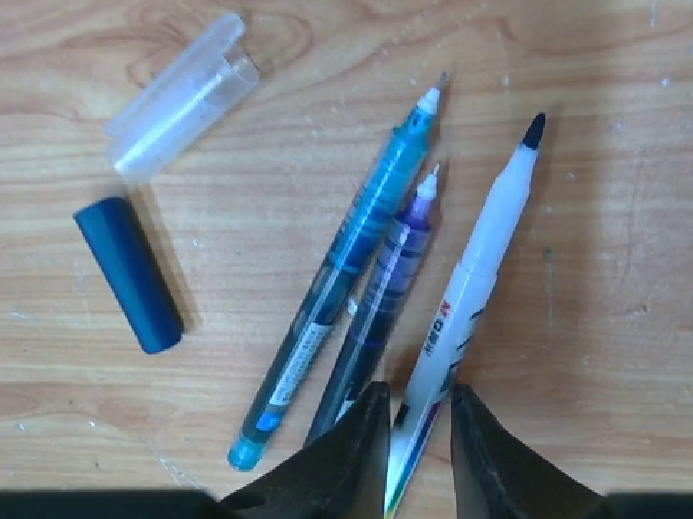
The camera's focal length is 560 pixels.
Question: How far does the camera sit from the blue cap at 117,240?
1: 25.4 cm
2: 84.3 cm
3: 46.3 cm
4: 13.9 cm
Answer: 4: 13.9 cm

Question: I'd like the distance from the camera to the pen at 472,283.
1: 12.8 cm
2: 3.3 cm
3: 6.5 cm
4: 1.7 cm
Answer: 1: 12.8 cm

